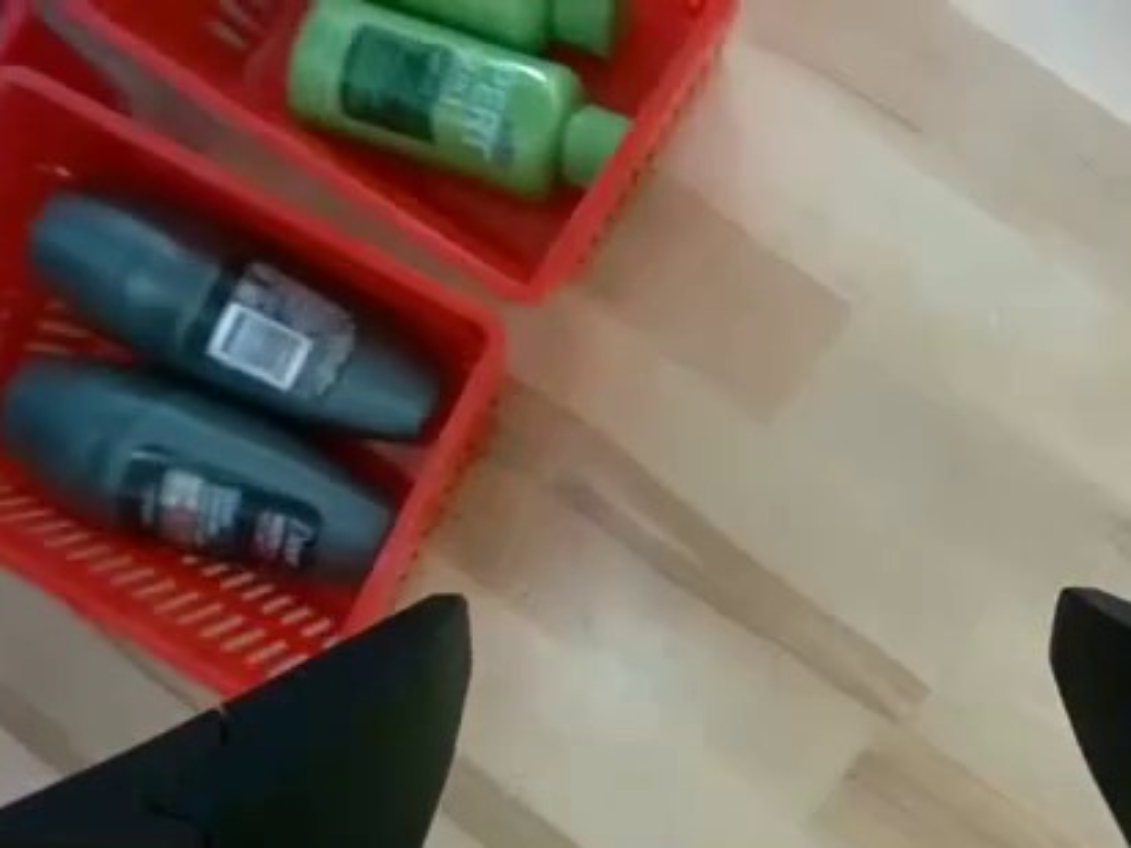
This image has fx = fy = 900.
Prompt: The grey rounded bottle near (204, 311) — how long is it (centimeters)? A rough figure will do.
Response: I'd guess 11 centimeters.

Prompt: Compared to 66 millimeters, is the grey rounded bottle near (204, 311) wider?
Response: No

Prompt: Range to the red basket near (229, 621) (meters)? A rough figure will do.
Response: About 0.24 meters.

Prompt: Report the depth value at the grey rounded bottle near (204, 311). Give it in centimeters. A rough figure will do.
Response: 23 centimeters from the camera.

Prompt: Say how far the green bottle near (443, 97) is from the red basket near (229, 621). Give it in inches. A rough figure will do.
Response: Around 6 inches.

